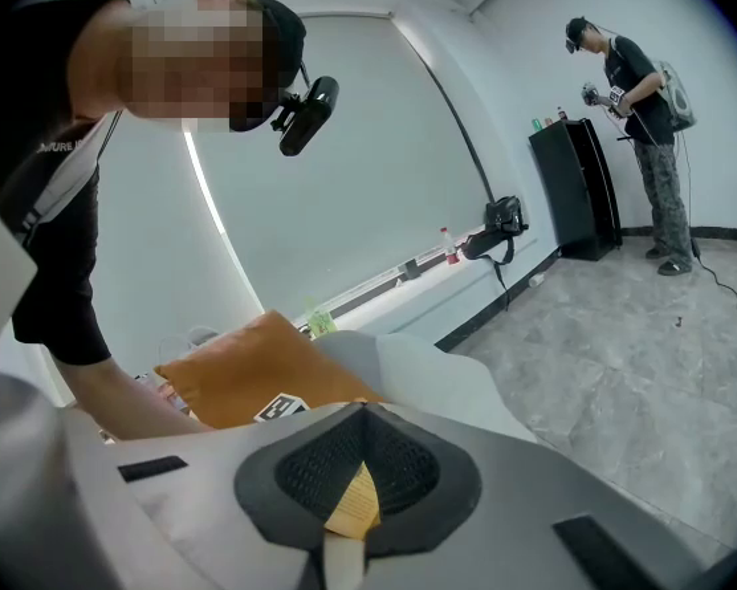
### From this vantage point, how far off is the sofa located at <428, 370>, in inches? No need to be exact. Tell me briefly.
Close to 23 inches.

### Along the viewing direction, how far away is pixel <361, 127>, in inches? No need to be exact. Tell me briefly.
It's roughly 37 inches from the lens.

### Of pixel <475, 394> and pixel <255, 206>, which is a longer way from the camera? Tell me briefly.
Pixel <255, 206> is the more distant one.

